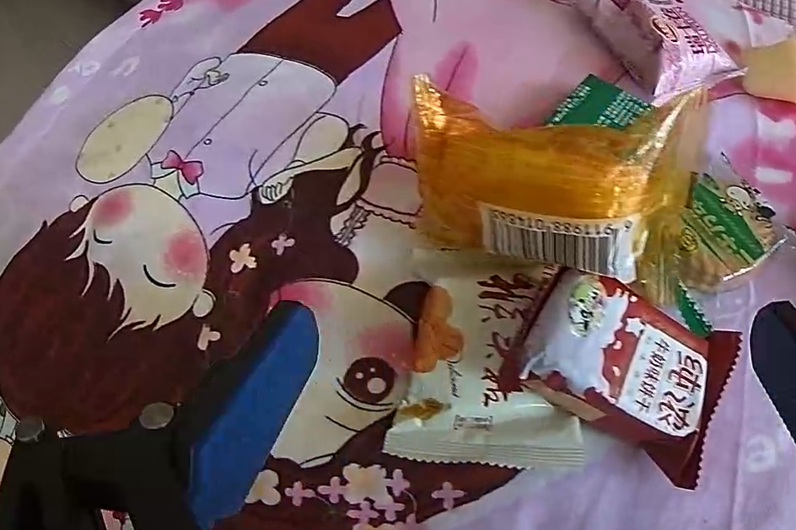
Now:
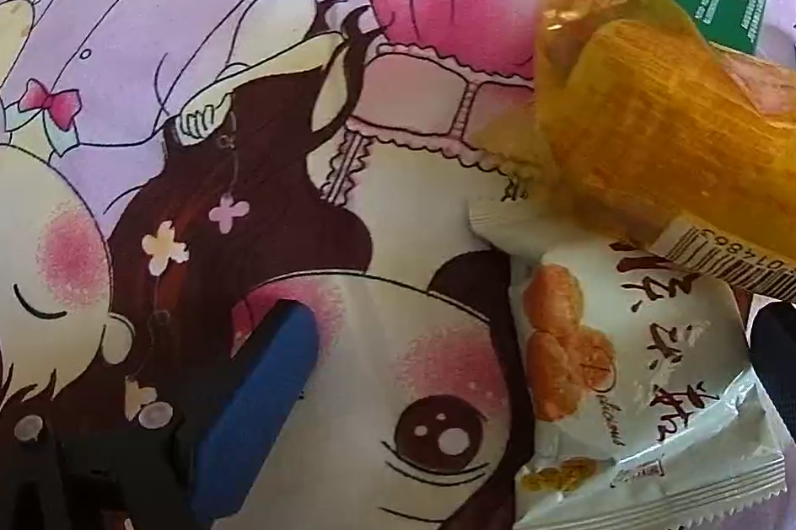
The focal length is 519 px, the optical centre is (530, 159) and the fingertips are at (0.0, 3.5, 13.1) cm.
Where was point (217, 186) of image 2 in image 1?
[278, 228]
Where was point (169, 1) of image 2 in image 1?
[261, 116]
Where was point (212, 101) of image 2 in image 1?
[282, 180]
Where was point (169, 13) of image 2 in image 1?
[261, 124]
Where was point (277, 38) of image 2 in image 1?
[323, 147]
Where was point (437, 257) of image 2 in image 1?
[392, 282]
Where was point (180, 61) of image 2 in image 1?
[265, 154]
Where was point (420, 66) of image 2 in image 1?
[404, 172]
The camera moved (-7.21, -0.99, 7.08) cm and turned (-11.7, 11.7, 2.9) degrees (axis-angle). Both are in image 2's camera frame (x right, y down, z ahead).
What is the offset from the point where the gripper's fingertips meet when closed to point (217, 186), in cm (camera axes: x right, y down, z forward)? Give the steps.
Match in image 1: (278, 228)
Lens distortion: large, but it has little effect on this depth
With the camera's turn undone = (278, 228) rotated by (11.7, -11.7, -2.9) degrees = (135, 140)
Shift in x = 135 - 217 = -82 px
Pixels from centre = 135 - 530 = -395 px
Depth = (focal length * move right - pixels from centre * move ahead) / shift = (519 * (-7.21) - (-395) * 7.08) / (-82) = (-3741.99 - (-2796.6)) / (-82) = -945.39 / (-82) = 11.5 cm
Right of the camera ≈ -8.0 cm
Down from the camera ≈ 0.7 cm
From the fingertips = (right, down, depth) - fingertips = (-8.0, 0.7, 11.5) - (0.0, 3.5, 13.1) = (-8.0, -2.8, -1.6) cm
Would the fingertips close on that exact spot? no
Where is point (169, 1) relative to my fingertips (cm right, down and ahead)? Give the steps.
Match in image 1: (261, 116)
Lens distortion: too large to triangulate
Depth ≈ 12.1 cm
Right of the camera ≈ -10.7 cm
Down from the camera ≈ -4.7 cm
From the fingertips = (right, down, depth) - fingertips = (-10.7, -4.7, 12.1) - (0.0, 3.5, 13.1) = (-10.7, -8.2, -1.0) cm
Would the fingertips close on that exact spot? no
